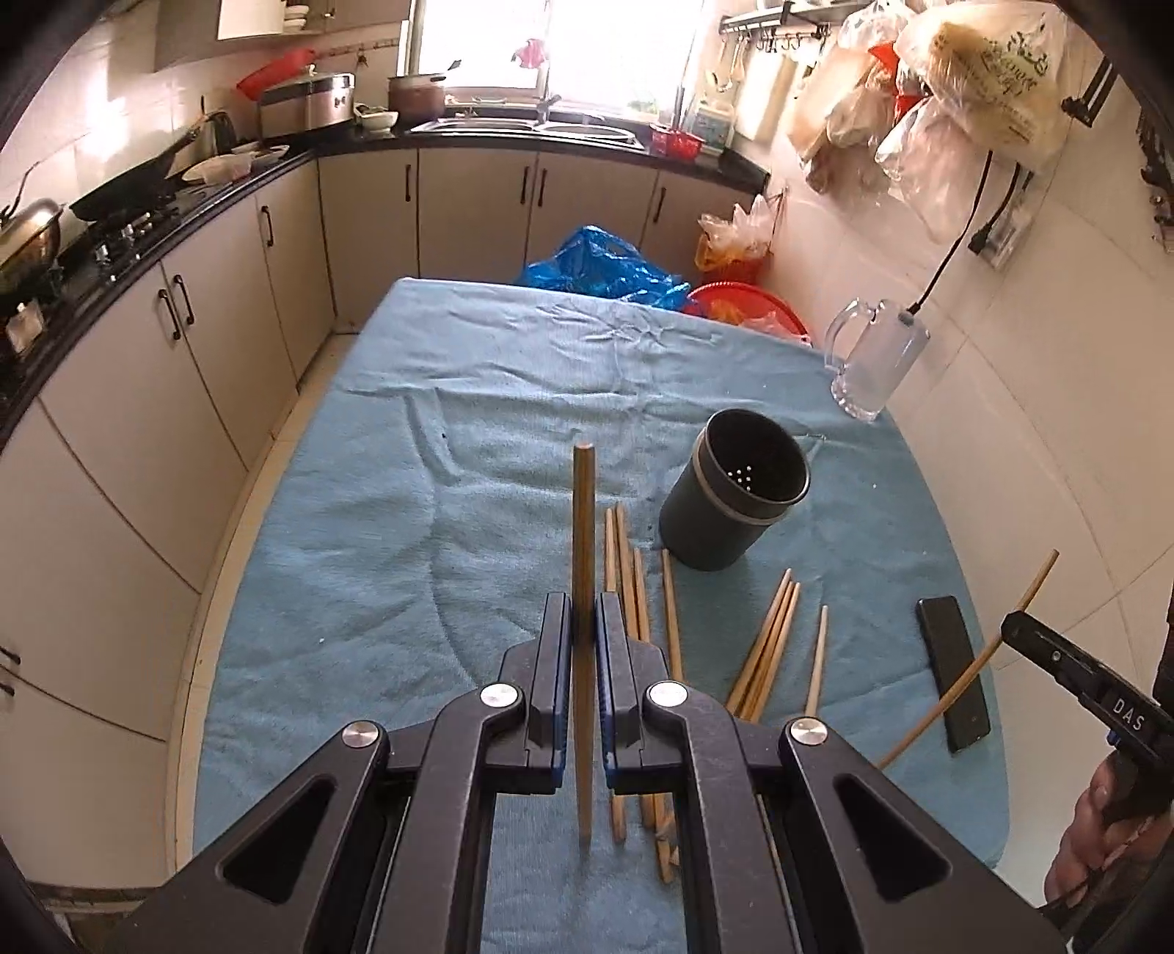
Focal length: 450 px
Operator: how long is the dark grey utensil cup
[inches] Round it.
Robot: 5
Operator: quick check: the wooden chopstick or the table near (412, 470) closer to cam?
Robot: wooden chopstick
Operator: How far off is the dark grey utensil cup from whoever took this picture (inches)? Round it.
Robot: 11
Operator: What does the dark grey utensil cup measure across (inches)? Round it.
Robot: 3
